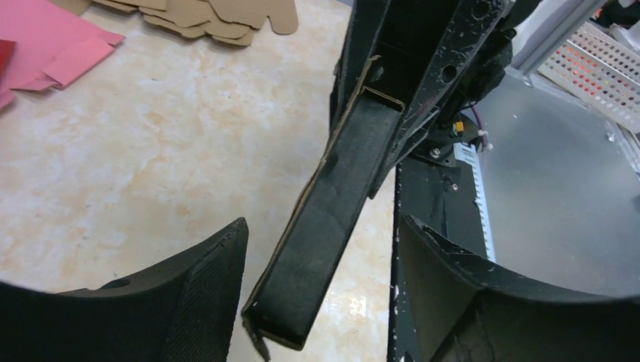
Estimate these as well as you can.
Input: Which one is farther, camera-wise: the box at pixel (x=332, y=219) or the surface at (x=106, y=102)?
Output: The surface at (x=106, y=102).
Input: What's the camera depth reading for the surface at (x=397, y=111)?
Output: 17.5 centimeters.
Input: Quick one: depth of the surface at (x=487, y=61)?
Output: 36.9 centimeters.
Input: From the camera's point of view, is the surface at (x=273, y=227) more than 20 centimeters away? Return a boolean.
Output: True
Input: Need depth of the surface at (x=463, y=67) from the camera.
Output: 17.6 centimeters.
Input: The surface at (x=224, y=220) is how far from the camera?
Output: 30.0 centimeters.
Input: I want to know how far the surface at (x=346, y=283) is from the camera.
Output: 30.6 centimeters.
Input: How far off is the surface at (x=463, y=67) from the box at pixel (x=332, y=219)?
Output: 11.1 centimeters.
